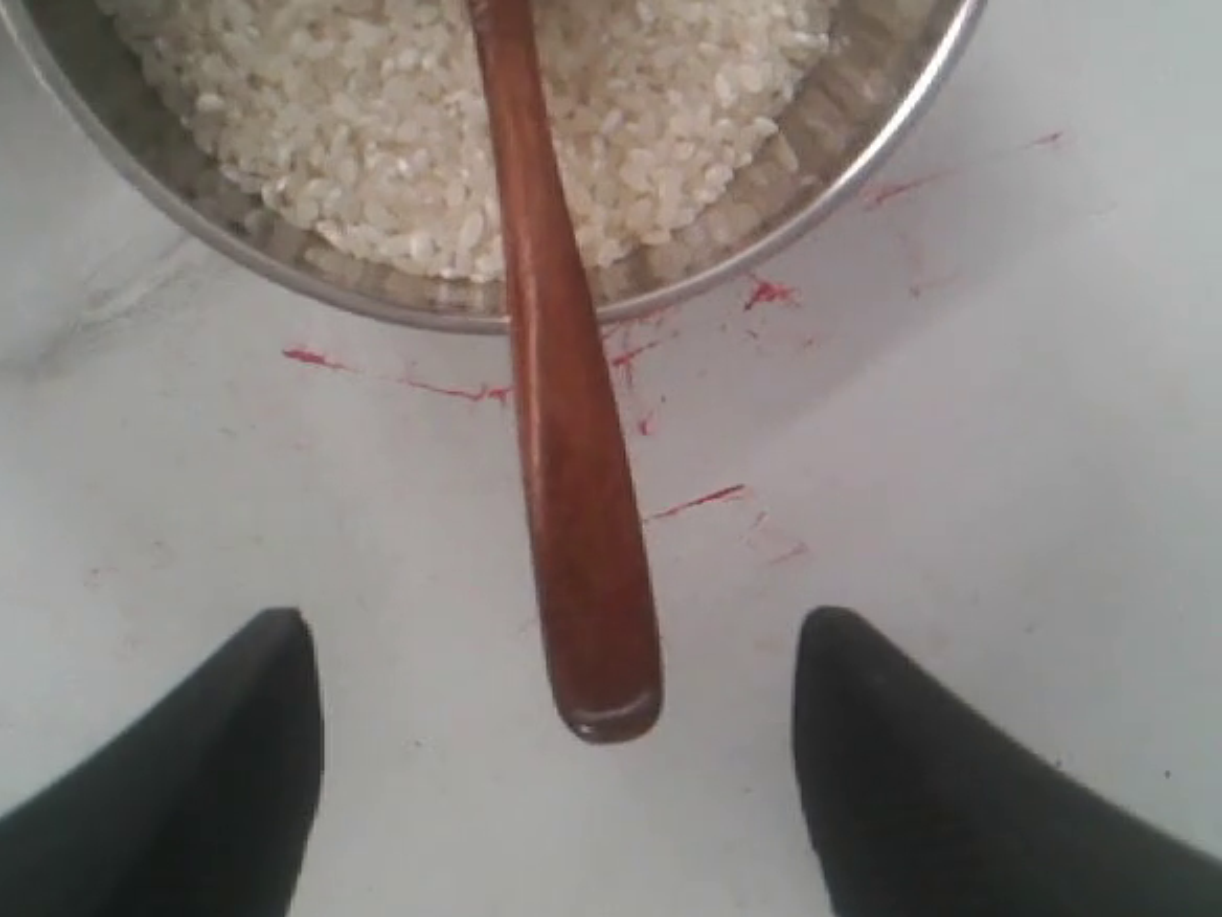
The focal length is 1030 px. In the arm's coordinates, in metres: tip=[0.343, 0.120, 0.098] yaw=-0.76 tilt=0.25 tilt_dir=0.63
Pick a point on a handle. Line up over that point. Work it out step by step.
Handle: at (574, 463)
Spot straight below the gripper: (537, 679)
Error right in the picture: about 0.005 m
Error up in the picture: about 0.028 m
Picture right, in the arm's axes = (cos(yaw), sin(yaw)) = (cos(-0.76), sin(-0.76)) = (0.725, -0.689)
Picture up, in the arm's axes = (-sin(yaw), cos(yaw)) = (0.689, 0.725)
Move = error right * picture right + error up * picture up = 0.005 * (0.725, -0.689) + 0.028 * (0.689, 0.725) = (0.023, 0.017) m
New position = tip + move = (0.343, 0.120) + (0.023, 0.017) = (0.366, 0.137) m
Length of the move = sqrt(0.023^2 + 0.017^2) = 0.029 m
Already lined up (within 0.02 m)? 0.029 >= 0.02, so no
